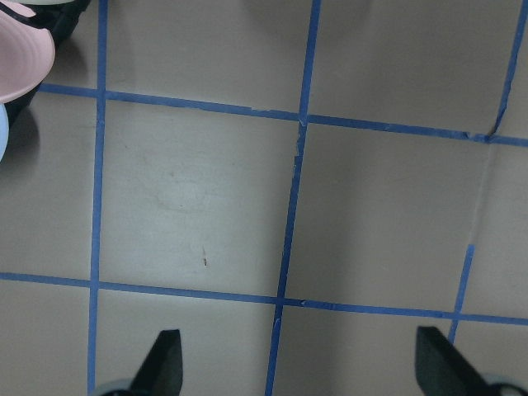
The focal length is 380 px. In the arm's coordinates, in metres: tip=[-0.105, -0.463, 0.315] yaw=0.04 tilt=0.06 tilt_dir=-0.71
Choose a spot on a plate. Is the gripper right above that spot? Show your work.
Plate: pixel (26, 47)
Going straight down, the gripper lands at: (267, 206)
Gap right in the image ≈ -0.251 m
Gap up in the image ≈ 0.183 m
Image right, in the arm's axes = (cos(yaw), sin(yaw)) = (cos(0.04), sin(0.04)) = (0.999, 0.040)
Image up, in the arm's axes = (-sin(yaw), cos(yaw)) = (-0.040, 0.999)
Move = gap right × image right + gap up × image up = -0.251 × (0.999, 0.040) + 0.183 × (-0.040, 0.999) = (-0.258, 0.173) m
Target = tip + move = (-0.105, -0.463) + (-0.258, 0.173) = (-0.363, -0.290) m
Length of the move = √((-0.258)² + 0.173²) = 0.311 m
Lined up (within 0.02 m)? 0.311 ≥ 0.02, so no
